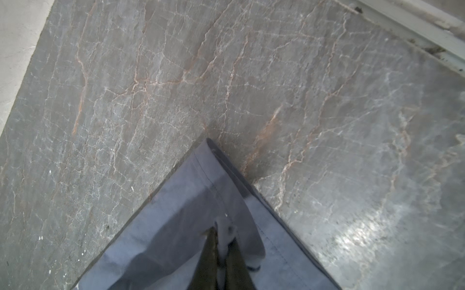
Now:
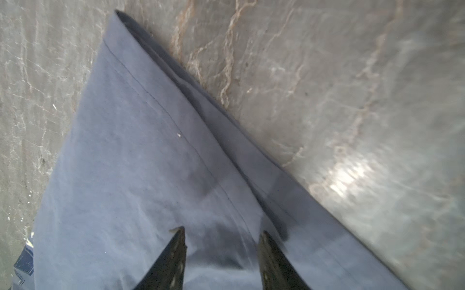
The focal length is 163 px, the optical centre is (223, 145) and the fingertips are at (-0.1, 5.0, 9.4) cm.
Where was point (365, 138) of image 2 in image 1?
[380, 260]
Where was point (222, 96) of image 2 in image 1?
[275, 211]
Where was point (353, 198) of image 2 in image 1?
out of view
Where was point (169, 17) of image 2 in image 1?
[240, 154]
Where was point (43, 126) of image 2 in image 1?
[117, 200]
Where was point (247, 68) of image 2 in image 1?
[295, 197]
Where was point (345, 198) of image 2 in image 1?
out of view
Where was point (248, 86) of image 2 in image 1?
[295, 209]
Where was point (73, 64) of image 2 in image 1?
[158, 164]
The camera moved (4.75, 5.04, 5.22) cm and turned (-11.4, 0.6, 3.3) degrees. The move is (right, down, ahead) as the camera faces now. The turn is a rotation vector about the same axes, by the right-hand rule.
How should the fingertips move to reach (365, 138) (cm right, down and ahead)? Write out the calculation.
Same point in image 1: (380, 260)
Lens distortion: small, but non-square pixels can throw off triangulation
Estimated depth ≈ 8.0 cm
Right of the camera = (x − centre x) × depth / focal length = (365 − 223) × 8.0 / 163 = 7.0 cm
Down from the camera = (y − centre y) × depth / focal length = (138 − 145) × 8.0 / 163 = -0.3 cm
From the fingertips = (right, down, depth) − fingertips = (7.0, -0.3, 8.0) − (-0.1, 5.0, 9.4) = (7.1, -5.3, -1.4) cm
Between the fingers? no
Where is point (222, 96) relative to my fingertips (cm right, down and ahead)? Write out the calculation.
Same point in image 1: (275, 211)
Lens distortion: small, but non-square pixels can throw off triangulation
Estimated depth ≈ 9.9 cm
Right of the camera ≈ 0.0 cm
Down from the camera ≈ -2.8 cm
From the fingertips = (right, down, depth) − fingertips = (0.0, -2.8, 9.9) − (-0.1, 5.0, 9.4) = (0.1, -7.8, 0.5) cm
Between the fingers? no
